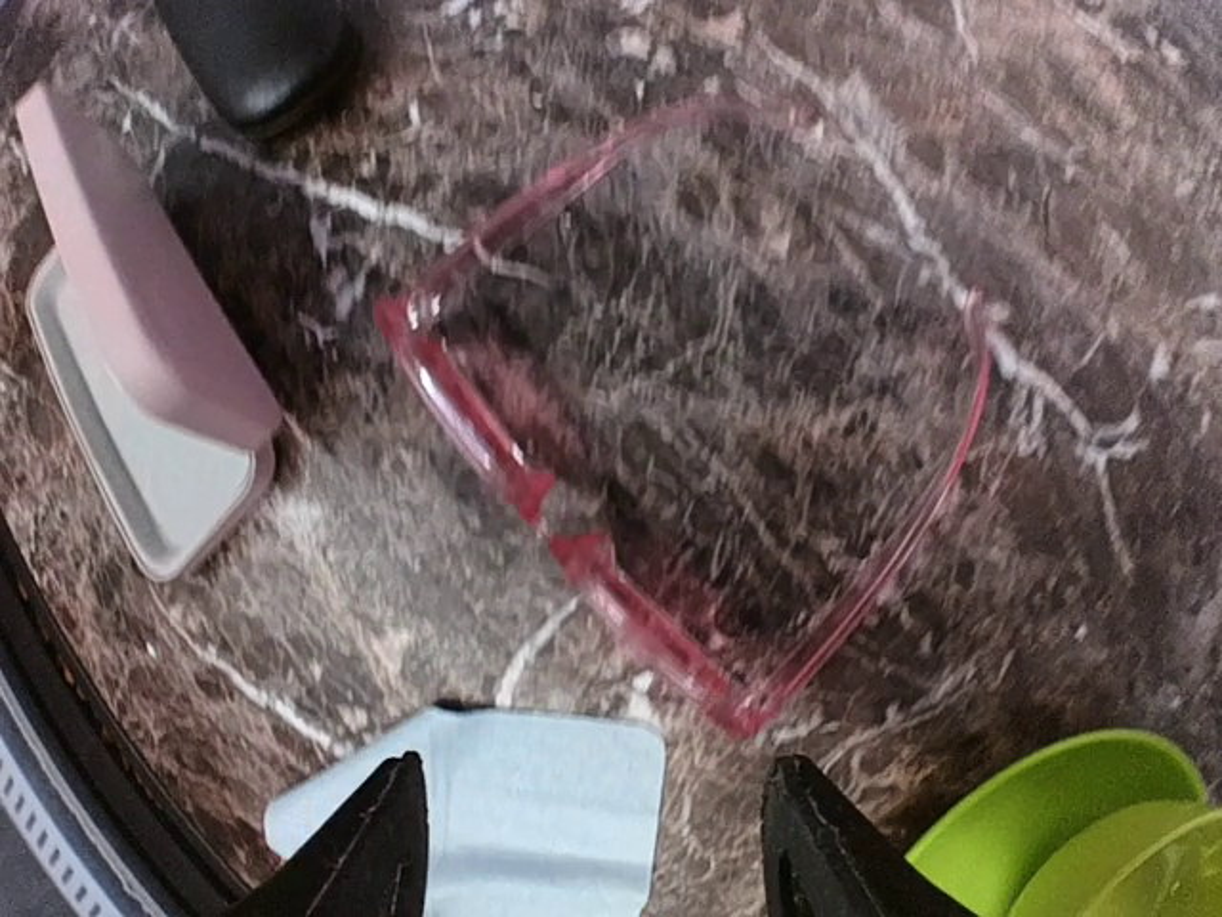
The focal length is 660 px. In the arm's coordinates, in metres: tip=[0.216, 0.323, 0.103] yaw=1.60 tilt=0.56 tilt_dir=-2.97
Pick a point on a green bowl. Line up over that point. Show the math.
Green bowl: at (1003, 831)
Going straight down, the gripper lands at: (625, 669)
Error right in the image ≈ 0.124 m
Error up in the image ≈ -0.062 m
Image right, in the arm's axes = (cos(yaw), sin(yaw)) = (cos(1.60), sin(1.60)) = (-0.029, 1.000)
Image up, in the arm's axes = (-sin(yaw), cos(yaw)) = (-1.000, -0.029)
Move = error right * image right + error up * image up = 0.124 * (-0.029, 1.000) + (-0.062) * (-1.000, -0.029) = (0.058, 0.126) m
Goal = tip + move = (0.216, 0.323) + (0.058, 0.126) = (0.274, 0.449) m
Length of the move = sqrt(0.058^2 + 0.126^2) = 0.139 m
Lined up before the move (within 0.02 m)? 0.139 >= 0.02, so no
